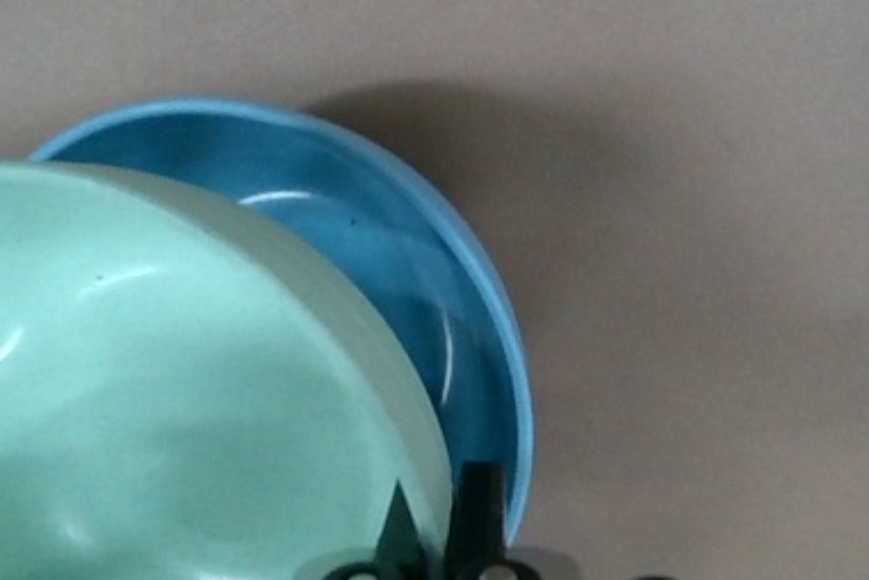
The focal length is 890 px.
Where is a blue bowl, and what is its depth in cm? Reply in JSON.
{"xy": [345, 195], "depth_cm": 21.0}
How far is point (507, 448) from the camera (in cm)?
20.2
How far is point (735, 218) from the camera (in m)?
0.210
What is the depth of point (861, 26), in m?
0.197
